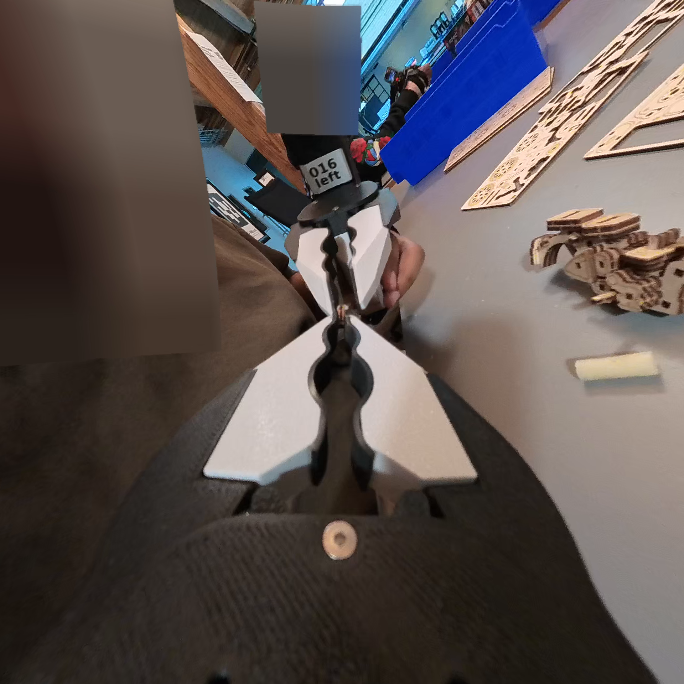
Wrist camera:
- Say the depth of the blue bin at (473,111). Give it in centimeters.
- 50 cm
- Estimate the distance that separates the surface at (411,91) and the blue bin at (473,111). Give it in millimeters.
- 870 mm
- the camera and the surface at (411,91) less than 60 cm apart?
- no
